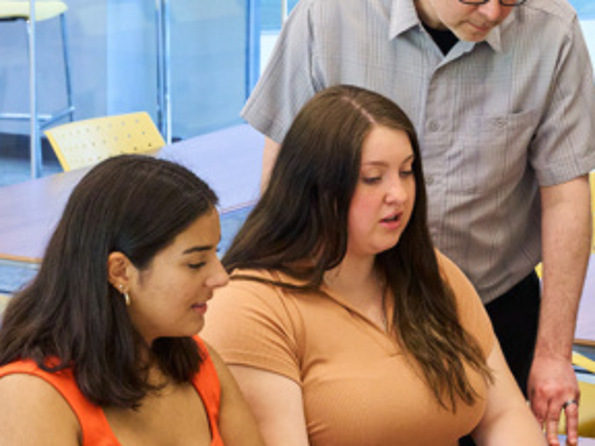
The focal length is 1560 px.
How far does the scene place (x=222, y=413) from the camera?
210 centimetres

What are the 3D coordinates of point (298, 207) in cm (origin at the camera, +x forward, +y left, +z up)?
(219, 0, 2)

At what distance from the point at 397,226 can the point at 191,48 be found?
3.97 m

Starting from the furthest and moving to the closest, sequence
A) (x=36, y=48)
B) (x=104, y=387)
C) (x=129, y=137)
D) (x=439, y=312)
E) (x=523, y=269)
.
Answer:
(x=36, y=48) → (x=129, y=137) → (x=523, y=269) → (x=439, y=312) → (x=104, y=387)

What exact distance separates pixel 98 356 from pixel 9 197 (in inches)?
108

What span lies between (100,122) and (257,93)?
240 cm

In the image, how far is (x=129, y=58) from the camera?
6.15m

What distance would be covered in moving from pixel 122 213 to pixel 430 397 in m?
0.53

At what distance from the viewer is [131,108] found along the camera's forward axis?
618 cm

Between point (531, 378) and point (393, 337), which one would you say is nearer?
point (393, 337)

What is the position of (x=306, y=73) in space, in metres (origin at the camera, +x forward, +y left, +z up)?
(2.70, -0.02, 0.26)

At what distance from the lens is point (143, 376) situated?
6.65ft

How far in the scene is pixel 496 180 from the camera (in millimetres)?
2728

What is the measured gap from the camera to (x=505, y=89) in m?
2.68

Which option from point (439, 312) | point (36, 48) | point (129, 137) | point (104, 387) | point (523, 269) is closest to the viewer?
point (104, 387)

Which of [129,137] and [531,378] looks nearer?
[531,378]

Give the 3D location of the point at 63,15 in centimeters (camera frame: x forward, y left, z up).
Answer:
(621, 91, 81)

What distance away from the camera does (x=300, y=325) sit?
7.10 ft

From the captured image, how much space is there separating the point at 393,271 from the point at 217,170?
2.59 metres

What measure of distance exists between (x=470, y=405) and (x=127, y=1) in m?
4.10

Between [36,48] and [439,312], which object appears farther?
[36,48]

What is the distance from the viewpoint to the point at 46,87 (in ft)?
20.7

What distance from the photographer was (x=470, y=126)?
2.69 metres
